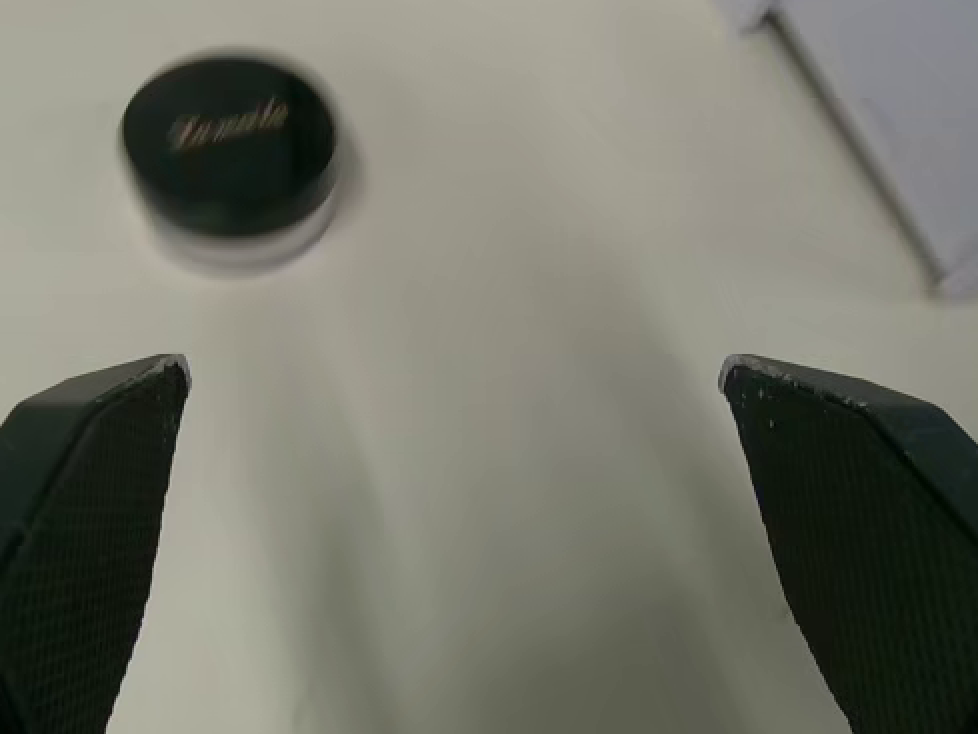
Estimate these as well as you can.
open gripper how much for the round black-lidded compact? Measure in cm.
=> around 4.9 cm
